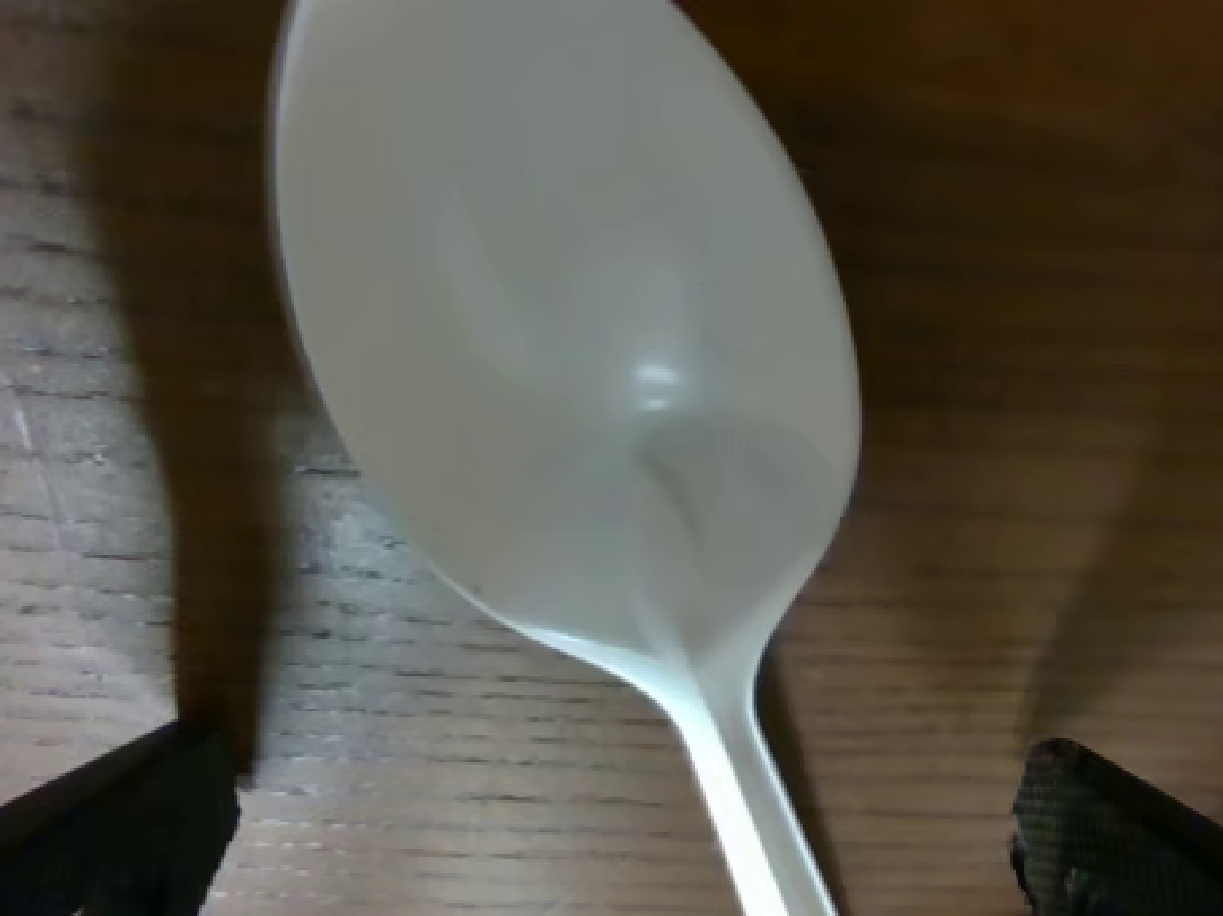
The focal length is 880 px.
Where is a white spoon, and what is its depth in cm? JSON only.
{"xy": [567, 308], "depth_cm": 7.3}
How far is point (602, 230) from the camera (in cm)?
6.9
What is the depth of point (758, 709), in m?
0.10
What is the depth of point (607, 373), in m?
0.08
